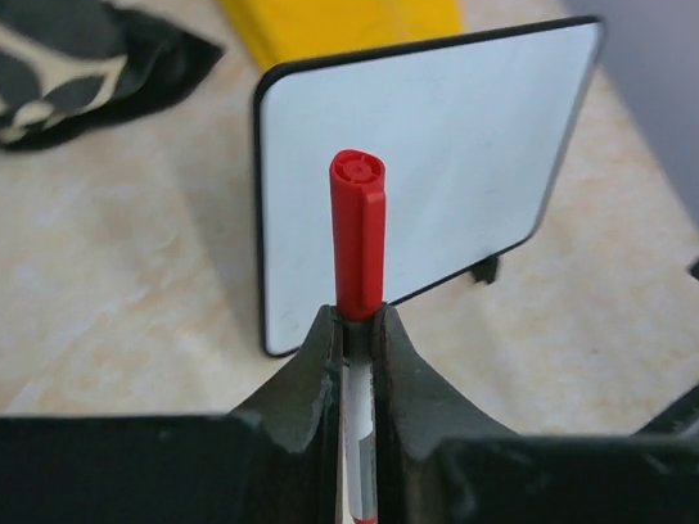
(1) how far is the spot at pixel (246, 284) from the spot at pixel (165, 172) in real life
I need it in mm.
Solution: I get 108 millimetres.
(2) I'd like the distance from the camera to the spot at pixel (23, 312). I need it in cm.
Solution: Around 35.9 centimetres.
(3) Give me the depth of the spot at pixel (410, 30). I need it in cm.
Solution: 55.5 centimetres or so.
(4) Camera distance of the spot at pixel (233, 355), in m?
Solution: Estimated at 0.406 metres.
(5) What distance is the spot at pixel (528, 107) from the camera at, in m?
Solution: Depth: 0.406 metres.
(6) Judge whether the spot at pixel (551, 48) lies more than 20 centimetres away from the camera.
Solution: Yes.
